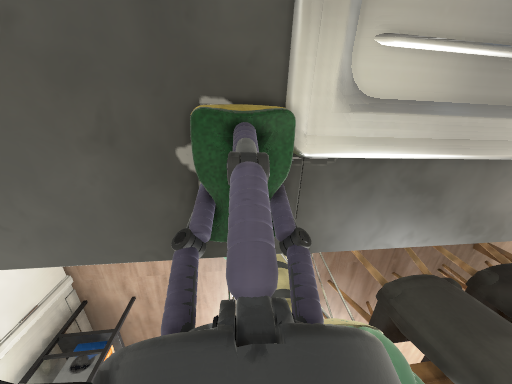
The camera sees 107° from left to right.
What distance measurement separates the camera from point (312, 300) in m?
0.09

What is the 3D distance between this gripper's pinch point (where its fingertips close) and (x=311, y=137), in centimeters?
6.5

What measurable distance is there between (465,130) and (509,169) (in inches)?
3.23

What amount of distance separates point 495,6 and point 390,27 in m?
0.08

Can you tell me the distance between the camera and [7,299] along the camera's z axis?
0.85 metres

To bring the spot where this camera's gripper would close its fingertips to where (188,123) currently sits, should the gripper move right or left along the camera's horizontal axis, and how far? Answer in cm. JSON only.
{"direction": "left", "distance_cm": 4.0}

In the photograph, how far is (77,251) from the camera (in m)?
0.16

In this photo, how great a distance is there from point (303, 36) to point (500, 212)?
28.4 cm

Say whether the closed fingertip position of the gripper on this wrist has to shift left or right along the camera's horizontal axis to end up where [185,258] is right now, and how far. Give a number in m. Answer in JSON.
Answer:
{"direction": "left", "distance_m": 0.028}

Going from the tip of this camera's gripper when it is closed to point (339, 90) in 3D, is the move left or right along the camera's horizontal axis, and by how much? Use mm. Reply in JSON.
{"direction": "right", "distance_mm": 70}

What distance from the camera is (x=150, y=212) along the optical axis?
157 mm

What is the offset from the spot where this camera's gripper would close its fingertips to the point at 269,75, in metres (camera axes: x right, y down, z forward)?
(0.018, -0.073, 0.000)

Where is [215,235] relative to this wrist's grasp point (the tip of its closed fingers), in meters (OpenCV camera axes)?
(-0.021, 0.039, 0.006)

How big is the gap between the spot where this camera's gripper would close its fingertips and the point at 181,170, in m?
0.05

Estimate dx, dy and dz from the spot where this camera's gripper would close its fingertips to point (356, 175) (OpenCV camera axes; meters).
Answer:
(0.099, -0.007, 0.038)

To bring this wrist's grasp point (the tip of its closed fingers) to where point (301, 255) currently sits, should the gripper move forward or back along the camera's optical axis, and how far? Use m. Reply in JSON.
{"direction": "back", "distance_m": 0.026}

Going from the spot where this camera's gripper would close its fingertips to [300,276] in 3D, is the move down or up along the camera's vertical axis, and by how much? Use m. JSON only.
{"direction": "down", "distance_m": 0.051}

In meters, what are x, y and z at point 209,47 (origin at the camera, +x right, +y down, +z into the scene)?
(-0.030, -0.093, 0.121)

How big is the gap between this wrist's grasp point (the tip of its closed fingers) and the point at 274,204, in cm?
2.7

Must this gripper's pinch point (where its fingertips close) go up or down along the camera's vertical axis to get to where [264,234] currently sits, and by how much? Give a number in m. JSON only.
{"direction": "down", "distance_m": 0.019}
